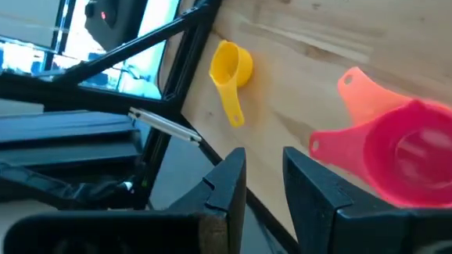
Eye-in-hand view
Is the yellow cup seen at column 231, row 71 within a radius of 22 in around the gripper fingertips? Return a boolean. True
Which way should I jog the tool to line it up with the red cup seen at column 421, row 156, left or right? Right
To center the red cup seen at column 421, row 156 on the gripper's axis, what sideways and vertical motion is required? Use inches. 5.7 in right and 2.1 in down
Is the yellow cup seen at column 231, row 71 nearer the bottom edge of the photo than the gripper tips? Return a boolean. False
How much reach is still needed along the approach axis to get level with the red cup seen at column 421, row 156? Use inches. 3.7 in
